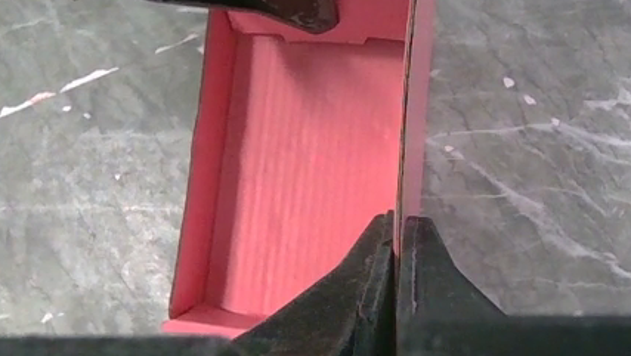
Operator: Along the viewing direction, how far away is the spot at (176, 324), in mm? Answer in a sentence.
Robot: I'd estimate 244 mm.
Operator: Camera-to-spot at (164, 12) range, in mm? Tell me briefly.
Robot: Roughly 277 mm from the viewpoint.
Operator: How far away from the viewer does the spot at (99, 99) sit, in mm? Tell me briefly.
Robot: About 276 mm from the camera.
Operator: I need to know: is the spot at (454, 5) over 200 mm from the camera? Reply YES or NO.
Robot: YES
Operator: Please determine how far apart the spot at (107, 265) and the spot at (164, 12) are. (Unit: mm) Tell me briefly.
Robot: Just about 104 mm.
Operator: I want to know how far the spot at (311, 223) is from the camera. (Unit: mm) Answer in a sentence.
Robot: It's 249 mm away.
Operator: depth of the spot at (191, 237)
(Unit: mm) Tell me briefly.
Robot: Maybe 250 mm.
